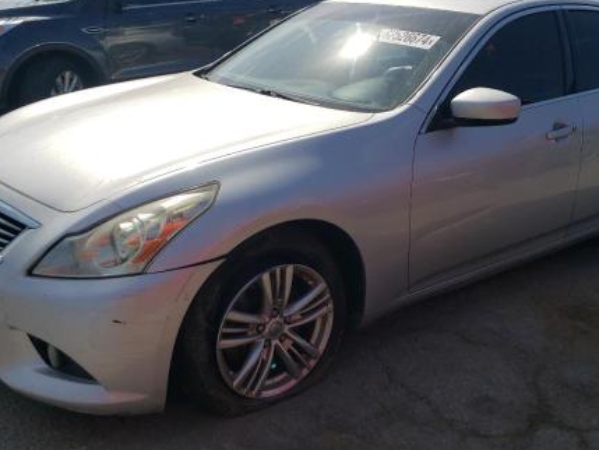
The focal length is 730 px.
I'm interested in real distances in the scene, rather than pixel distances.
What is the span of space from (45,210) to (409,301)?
1657mm

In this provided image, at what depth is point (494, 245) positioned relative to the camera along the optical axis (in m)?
3.67

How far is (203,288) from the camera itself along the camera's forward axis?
2.64m

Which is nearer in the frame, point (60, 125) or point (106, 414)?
point (106, 414)

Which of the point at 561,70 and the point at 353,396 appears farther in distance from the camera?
the point at 561,70

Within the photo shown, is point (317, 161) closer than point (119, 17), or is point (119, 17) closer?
point (317, 161)

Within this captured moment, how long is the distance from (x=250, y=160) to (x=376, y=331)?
1.30 meters

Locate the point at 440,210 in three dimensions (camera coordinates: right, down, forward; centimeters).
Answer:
(64, -7, 330)

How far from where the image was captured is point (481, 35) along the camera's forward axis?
355cm

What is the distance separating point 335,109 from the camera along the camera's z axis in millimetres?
3306

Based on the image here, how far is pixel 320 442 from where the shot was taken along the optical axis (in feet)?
9.24

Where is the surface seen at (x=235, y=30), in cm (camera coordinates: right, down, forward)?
(-68, -208, 775)

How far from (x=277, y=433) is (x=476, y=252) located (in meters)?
1.38

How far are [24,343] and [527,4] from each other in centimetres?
300

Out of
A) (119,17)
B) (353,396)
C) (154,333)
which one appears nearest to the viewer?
(154,333)

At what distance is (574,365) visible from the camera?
136 inches

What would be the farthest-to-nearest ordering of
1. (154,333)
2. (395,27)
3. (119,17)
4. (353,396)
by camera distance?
(119,17) > (395,27) > (353,396) > (154,333)

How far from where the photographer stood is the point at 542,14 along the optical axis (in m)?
3.94

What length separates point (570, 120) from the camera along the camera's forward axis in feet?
12.7

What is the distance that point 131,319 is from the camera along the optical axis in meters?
2.49

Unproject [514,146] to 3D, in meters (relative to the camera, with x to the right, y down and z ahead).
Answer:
(1.06, -0.39, 3.58)

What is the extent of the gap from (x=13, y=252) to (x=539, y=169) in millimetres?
2533

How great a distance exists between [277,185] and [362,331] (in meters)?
1.20
